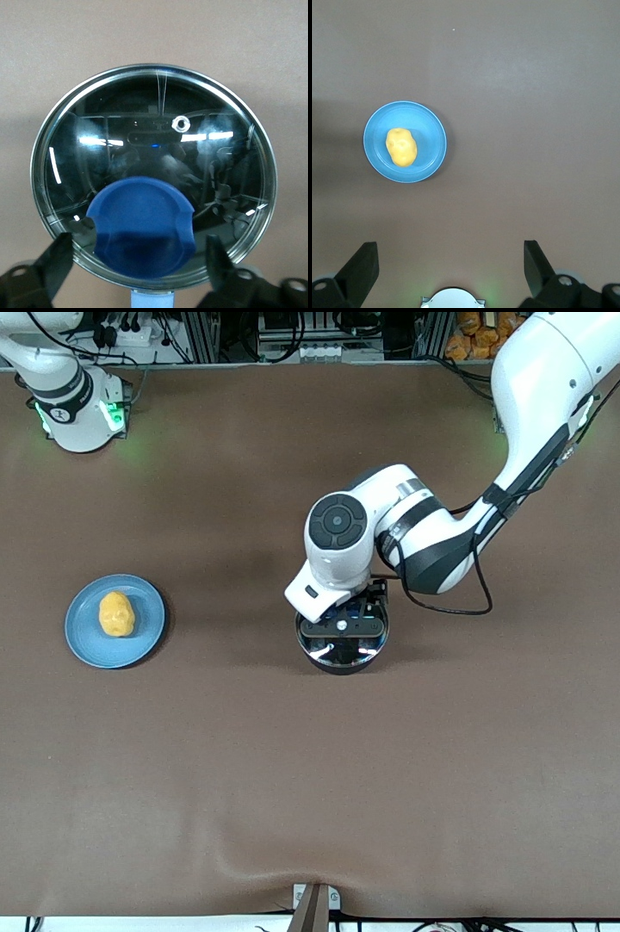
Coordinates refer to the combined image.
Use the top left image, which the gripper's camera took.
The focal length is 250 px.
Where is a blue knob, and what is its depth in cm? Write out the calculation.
Location: (141, 221)
Endpoints: (96, 230), (192, 225)
Apparent size = sqrt((192 - 96)^2 + (230 - 225)^2) = 96 px
Actual size ≈ 5.2 cm
Distance = focal length * actual size / apparent size = 250 * 5.2 / 96 = 13.5 cm
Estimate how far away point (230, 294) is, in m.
0.09
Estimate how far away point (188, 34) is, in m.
0.23
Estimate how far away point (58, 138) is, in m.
0.17
